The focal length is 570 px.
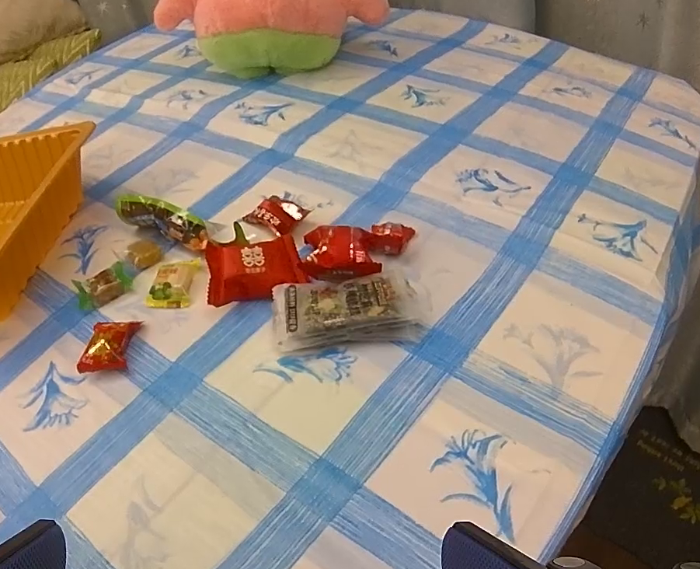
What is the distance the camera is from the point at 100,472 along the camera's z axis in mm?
293

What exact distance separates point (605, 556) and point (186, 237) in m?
0.937

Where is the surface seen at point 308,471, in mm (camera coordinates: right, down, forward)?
(-20, 96, 289)

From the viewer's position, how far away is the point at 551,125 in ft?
1.737

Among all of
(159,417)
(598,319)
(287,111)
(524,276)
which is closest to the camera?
(159,417)

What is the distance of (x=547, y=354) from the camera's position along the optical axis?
0.334 m

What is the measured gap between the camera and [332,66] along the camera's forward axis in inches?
25.71

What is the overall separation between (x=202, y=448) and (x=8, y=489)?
0.124 meters

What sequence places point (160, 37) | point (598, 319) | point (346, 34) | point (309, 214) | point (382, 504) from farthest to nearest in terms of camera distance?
1. point (160, 37)
2. point (346, 34)
3. point (309, 214)
4. point (598, 319)
5. point (382, 504)

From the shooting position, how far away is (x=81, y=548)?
0.845 ft

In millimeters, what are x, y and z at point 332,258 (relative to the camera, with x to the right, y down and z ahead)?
(-10, -16, 364)

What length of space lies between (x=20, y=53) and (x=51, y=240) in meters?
1.074

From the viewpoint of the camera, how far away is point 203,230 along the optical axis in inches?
16.12

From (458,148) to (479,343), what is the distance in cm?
21.9

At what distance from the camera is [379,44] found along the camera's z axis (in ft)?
2.302

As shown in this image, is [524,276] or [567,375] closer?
[567,375]

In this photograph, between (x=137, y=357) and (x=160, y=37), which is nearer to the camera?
(x=137, y=357)

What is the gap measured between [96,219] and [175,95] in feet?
0.750

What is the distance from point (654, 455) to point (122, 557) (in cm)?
111.7

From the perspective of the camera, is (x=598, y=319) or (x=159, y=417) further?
(x=598, y=319)

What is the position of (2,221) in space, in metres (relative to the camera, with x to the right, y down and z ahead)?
(-0.331, -0.073, 0.493)

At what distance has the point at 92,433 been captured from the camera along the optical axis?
313 millimetres

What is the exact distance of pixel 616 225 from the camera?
0.416m
